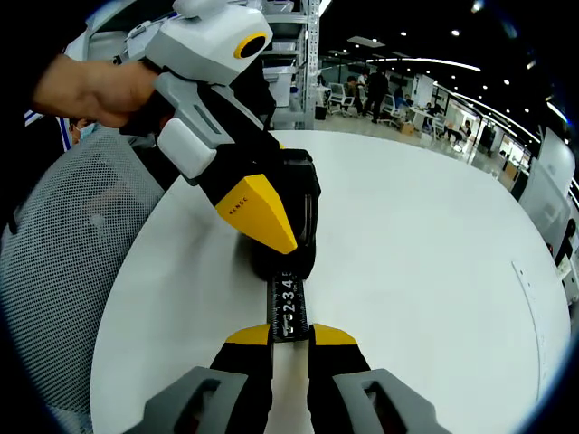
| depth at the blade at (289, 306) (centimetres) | 12.1 |
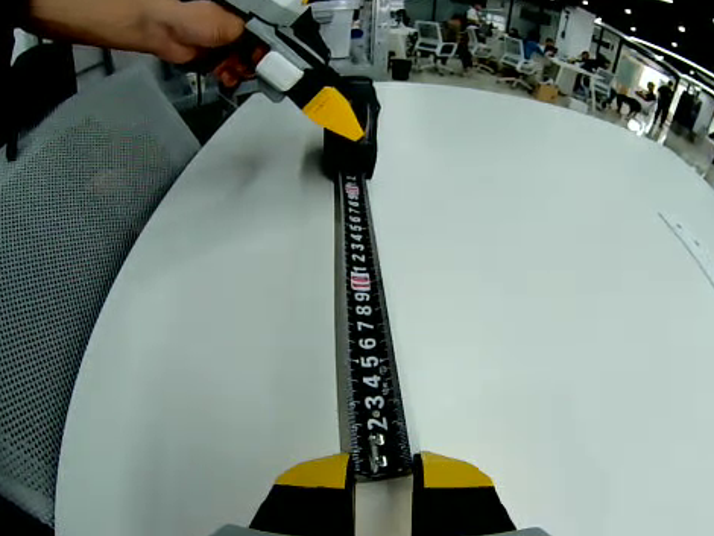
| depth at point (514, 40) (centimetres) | 328.2 |
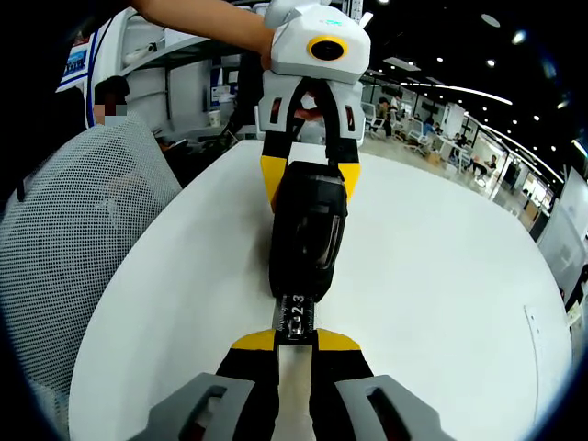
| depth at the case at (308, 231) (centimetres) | 11.2 |
